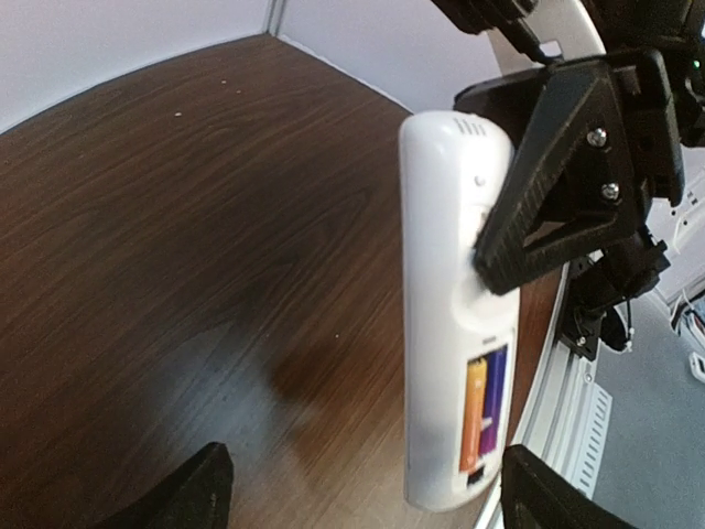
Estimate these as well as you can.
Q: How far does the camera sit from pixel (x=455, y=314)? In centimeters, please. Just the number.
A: 10
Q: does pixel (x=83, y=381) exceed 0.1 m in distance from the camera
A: yes
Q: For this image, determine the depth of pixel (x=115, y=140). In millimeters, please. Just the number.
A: 360
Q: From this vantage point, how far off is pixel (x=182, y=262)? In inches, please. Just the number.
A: 12
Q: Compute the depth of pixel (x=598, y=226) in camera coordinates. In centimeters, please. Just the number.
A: 11
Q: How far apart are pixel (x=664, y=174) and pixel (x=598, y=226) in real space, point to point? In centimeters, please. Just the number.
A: 4
